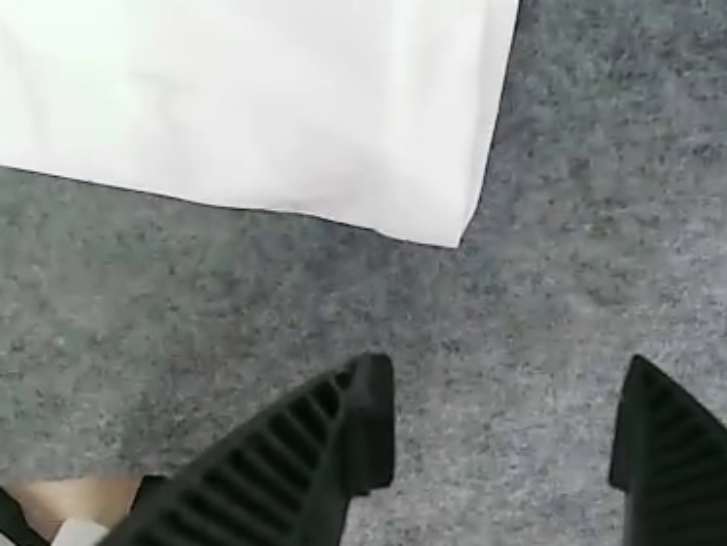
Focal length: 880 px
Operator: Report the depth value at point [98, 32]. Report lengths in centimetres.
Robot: 19.8 centimeters.
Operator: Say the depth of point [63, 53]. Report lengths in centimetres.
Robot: 20.1 centimeters.
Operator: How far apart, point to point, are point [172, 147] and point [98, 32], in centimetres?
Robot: 3.0 centimeters.
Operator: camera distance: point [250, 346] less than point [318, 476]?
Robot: No.
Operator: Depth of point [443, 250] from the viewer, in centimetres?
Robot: 21.8 centimeters.
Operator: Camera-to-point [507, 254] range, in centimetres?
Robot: 21.8 centimeters.
